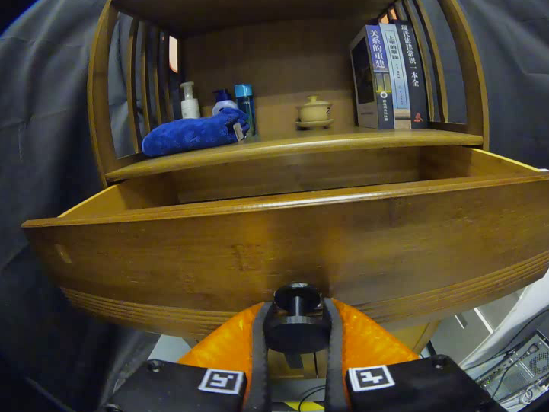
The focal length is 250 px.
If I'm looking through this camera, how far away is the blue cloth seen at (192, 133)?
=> 38.4 cm
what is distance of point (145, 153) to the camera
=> 40.9 cm
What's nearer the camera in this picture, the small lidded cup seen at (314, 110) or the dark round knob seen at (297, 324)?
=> the dark round knob
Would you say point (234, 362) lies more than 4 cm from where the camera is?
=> yes
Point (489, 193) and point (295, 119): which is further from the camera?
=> point (295, 119)
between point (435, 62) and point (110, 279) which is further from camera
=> point (435, 62)
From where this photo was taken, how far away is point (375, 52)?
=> 33.7 cm
